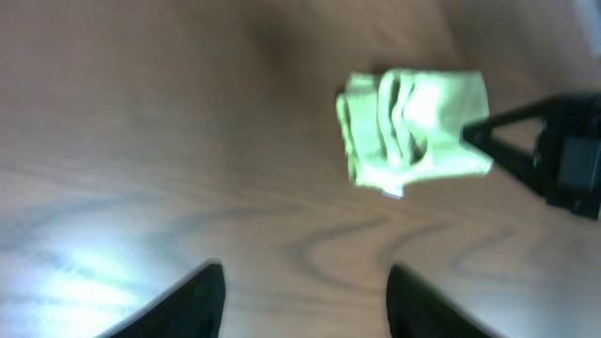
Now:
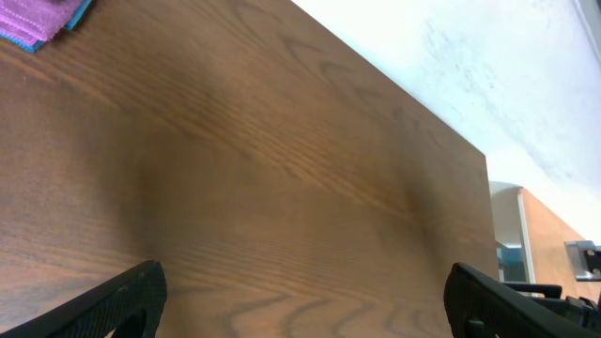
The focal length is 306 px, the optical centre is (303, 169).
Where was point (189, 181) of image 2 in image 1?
[225, 55]
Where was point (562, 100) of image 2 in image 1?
out of view
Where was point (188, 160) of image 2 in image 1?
[220, 21]
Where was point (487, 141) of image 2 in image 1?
out of view
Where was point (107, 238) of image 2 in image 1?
[116, 143]
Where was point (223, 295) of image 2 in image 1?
[291, 218]
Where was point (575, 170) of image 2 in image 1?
out of view
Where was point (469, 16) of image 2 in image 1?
out of view
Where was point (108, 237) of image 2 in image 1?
[117, 140]
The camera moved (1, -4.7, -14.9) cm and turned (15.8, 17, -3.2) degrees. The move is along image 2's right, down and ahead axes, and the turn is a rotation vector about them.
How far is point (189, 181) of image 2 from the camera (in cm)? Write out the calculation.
In image 1: (225, 55)
Lens distortion: small
Corrected for the turn = (225, 55) rotated by (-15.8, -17, 3.2) degrees = (131, 130)
Parallax in x = 131 − 189 = -58 px
Pixels from centre = 131 − 303 = -172 px
Depth = (focal length × move right − pixels from centre × move ahead) ÷ parallax = (306 × 1 − (-172) × (-14.9)) ÷ (-58) = (306 − 2562.8) ÷ (-58) = -2256.8 ÷ (-58) = 38.9 cm
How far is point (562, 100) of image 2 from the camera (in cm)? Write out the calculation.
In image 1: out of view, so can't triangulate
Depth by eye ≈ 79.1 cm
